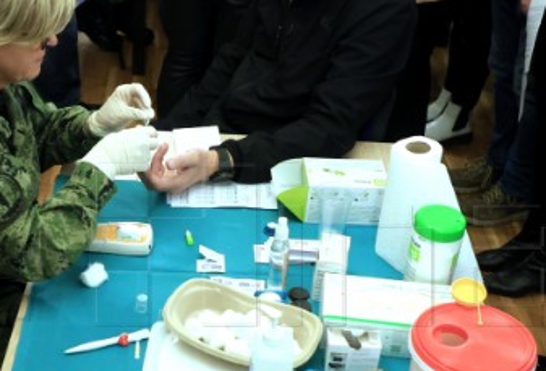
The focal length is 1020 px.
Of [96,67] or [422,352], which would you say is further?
[96,67]

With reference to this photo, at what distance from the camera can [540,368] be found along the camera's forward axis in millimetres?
3060

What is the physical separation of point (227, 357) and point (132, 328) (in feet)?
0.72

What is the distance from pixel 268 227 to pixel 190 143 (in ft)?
1.04

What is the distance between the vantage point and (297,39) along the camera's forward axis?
9.36 feet

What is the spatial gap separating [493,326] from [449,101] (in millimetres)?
2846

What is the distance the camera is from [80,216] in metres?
2.05

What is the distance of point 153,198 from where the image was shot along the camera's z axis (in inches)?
93.5

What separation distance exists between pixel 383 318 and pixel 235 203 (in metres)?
0.58

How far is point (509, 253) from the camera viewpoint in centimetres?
366

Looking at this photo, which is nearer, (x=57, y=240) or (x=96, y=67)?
(x=57, y=240)

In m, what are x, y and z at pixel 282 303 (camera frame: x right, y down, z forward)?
(0.02, 0.23, 1.98)

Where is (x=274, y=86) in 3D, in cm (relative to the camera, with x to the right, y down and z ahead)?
(0, -28, 289)

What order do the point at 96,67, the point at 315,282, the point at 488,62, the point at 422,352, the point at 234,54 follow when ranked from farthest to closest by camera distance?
1. the point at 96,67
2. the point at 488,62
3. the point at 234,54
4. the point at 315,282
5. the point at 422,352

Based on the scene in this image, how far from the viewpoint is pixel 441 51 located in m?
5.39

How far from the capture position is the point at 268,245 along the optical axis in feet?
7.22

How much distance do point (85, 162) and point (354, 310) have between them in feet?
2.25

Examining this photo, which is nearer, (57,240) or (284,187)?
(57,240)

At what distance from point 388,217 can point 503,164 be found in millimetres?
2035

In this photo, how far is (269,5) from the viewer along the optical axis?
9.68ft

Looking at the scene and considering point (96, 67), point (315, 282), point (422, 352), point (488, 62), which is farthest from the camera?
point (96, 67)

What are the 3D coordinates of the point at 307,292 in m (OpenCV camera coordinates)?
(0.07, 0.21, 2.03)

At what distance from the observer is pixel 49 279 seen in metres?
2.04
